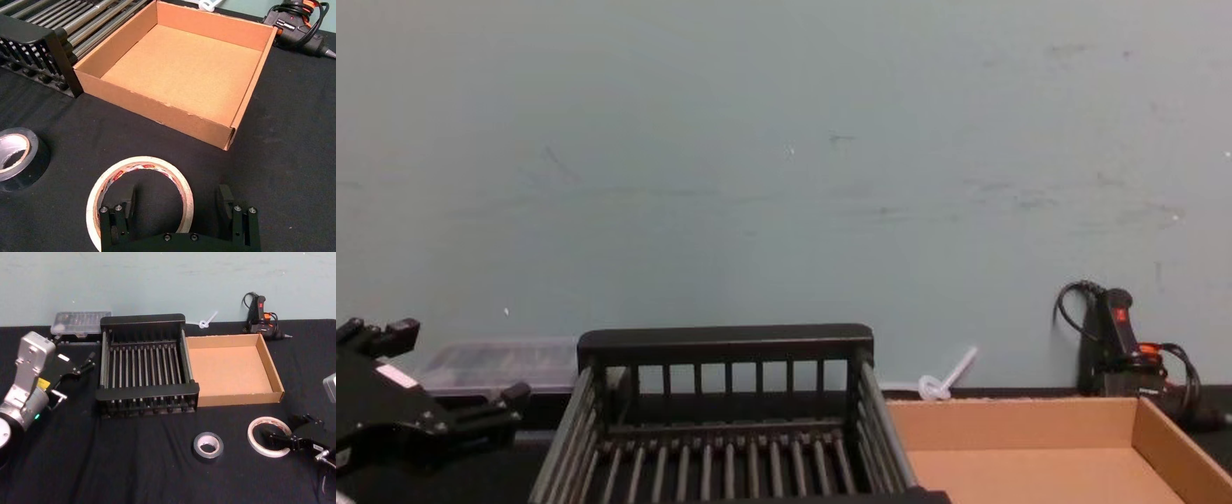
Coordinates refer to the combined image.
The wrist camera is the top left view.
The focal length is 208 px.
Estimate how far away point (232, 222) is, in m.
0.146
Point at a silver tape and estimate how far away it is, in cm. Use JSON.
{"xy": [24, 168], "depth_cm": 18.6}
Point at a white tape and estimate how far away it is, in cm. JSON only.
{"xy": [105, 183], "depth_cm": 19.3}
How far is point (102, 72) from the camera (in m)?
0.288
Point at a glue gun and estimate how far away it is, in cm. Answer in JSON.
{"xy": [299, 21], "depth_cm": 29.3}
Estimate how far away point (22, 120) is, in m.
0.249
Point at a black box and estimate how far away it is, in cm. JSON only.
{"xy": [31, 34], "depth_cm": 19.9}
